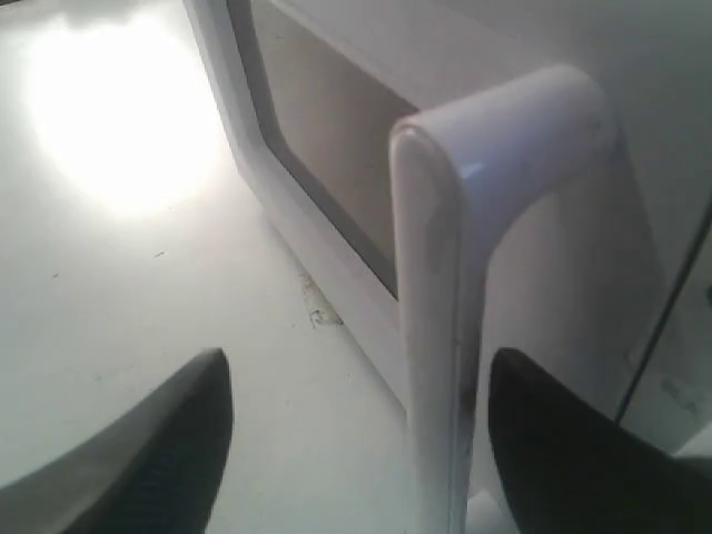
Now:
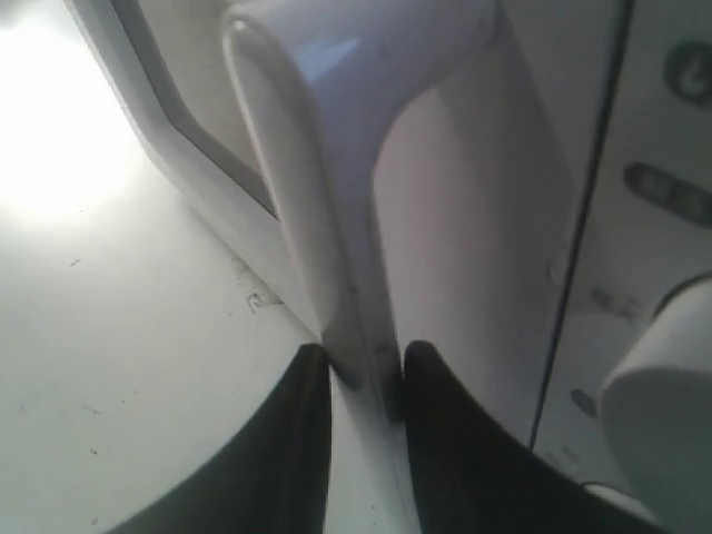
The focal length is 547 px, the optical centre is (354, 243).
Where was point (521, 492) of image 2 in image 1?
on the gripper
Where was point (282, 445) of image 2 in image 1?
on the gripper
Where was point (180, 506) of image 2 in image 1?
on the gripper
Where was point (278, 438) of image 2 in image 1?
on the gripper
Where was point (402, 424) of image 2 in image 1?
moved
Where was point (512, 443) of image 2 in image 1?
on the gripper
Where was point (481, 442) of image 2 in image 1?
on the gripper
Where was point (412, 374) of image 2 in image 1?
on the gripper
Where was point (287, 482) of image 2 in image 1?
on the gripper
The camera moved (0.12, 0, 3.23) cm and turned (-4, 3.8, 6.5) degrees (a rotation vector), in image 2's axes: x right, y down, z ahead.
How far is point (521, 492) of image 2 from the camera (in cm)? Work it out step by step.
Same point in image 1: it moves with the camera, so can't triangulate
Depth ~ 6.7 cm
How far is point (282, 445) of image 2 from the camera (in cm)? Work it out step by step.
Same point in image 1: it moves with the camera, so can't triangulate
Depth ~ 8.1 cm
